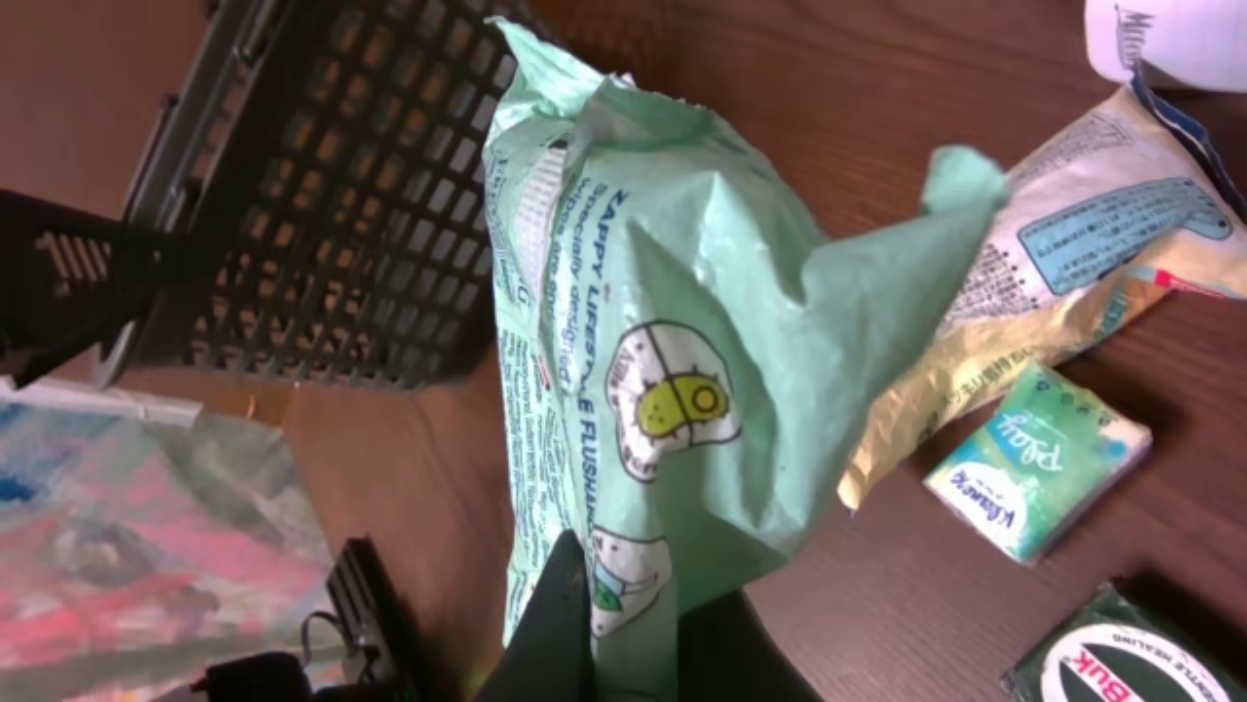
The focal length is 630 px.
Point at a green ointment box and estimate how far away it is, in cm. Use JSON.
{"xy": [1058, 445], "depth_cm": 25.5}
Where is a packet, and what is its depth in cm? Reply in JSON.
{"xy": [1119, 231], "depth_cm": 22.7}
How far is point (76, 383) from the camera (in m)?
0.777
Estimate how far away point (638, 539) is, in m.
0.064
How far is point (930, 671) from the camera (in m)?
0.294
